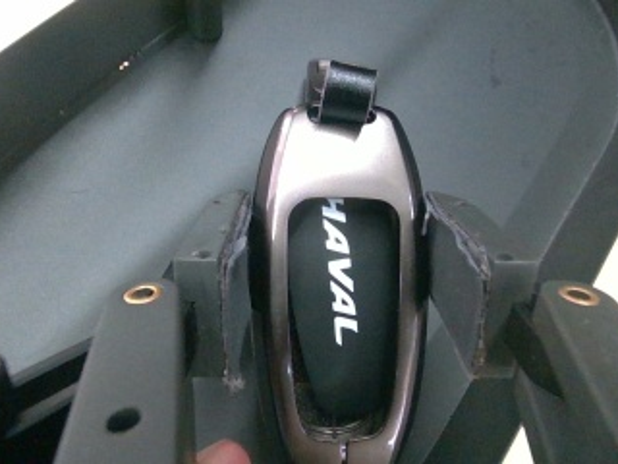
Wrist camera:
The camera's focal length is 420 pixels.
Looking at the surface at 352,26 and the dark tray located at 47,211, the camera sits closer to the dark tray located at 47,211.
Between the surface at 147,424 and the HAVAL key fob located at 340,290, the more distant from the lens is the HAVAL key fob located at 340,290.
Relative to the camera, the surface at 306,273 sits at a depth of 9.0 cm.
